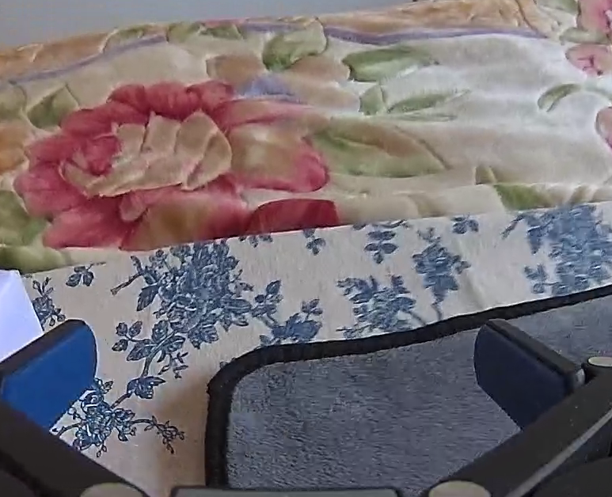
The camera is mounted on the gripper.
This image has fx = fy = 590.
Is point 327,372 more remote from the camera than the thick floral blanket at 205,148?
no
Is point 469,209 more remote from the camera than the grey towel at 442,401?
yes
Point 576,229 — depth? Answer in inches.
12.5 in
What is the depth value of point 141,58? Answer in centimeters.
57.3 cm
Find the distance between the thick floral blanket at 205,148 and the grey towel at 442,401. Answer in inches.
11.7 in
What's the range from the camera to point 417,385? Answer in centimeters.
23.8 cm
